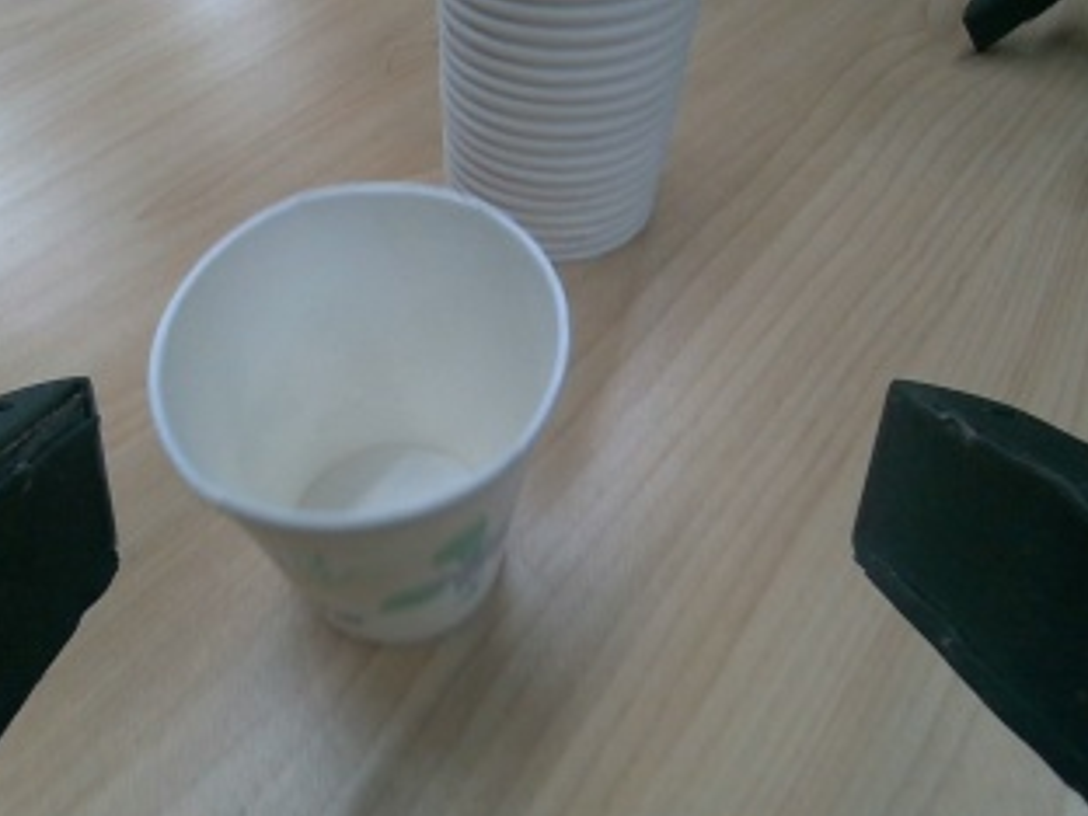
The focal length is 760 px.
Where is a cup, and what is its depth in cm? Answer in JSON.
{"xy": [563, 68], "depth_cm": 19.5}
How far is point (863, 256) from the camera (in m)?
0.244
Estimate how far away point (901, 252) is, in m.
0.244
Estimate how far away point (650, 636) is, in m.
0.175
